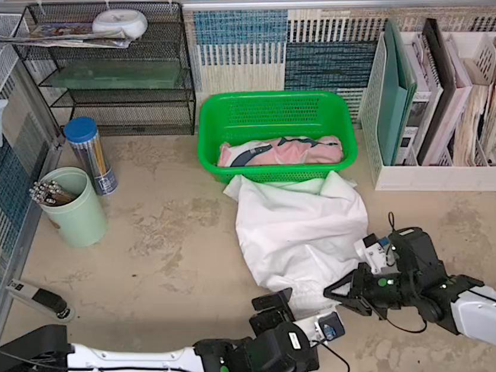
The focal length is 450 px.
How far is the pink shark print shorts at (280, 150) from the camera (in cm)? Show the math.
Edge pixels: (219, 153), (342, 147)
True size ≈ 29.6 cm
Size in pixels = sqrt((342 - 219)^2 + (153 - 147)^2) = 123 px
Distance = focal length * true size / size in pixels = 450 * 29.6 / 123 = 108.3 cm
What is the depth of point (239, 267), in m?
0.951
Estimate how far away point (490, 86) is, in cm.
95.6
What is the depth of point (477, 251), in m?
0.995
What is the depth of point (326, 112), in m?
1.144
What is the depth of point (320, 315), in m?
0.697
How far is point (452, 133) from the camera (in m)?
1.023
